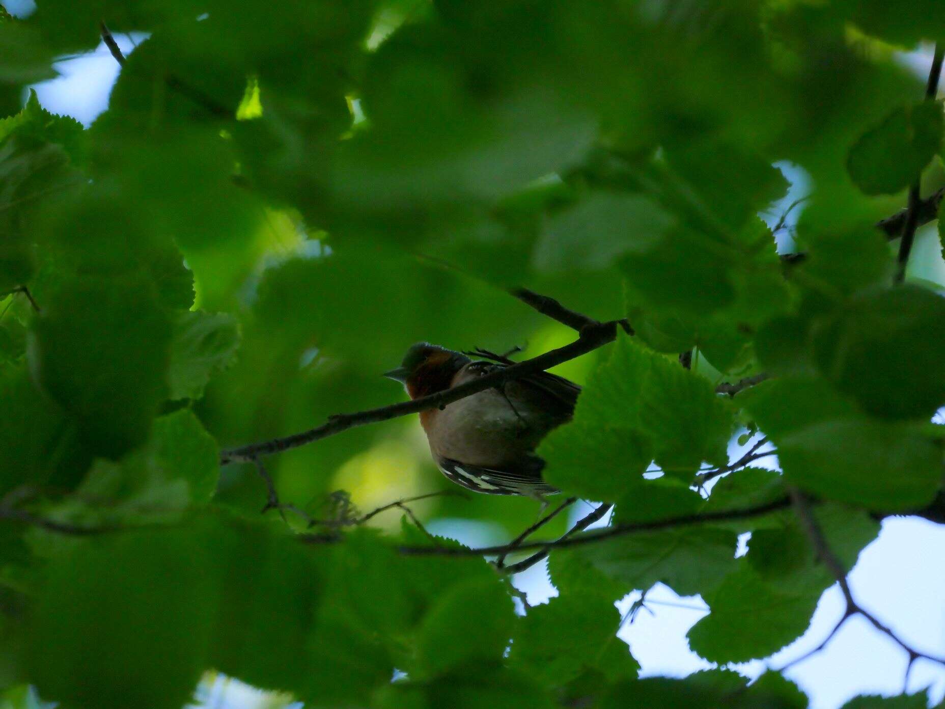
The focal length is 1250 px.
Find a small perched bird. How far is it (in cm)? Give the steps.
Location: (487, 419)
Edge pixels: (404, 357), (557, 490)
Span in the image = √((557 − 404)² + (490 − 357)²) = 203 px
Physical span ≈ 8.5 cm
Distance from the camera = focal length × physical span ÷ span in the image = 1250 × 8.5 ÷ 203 = 52.3 cm
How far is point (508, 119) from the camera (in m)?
0.217
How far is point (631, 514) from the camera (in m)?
0.271
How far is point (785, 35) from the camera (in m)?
0.228
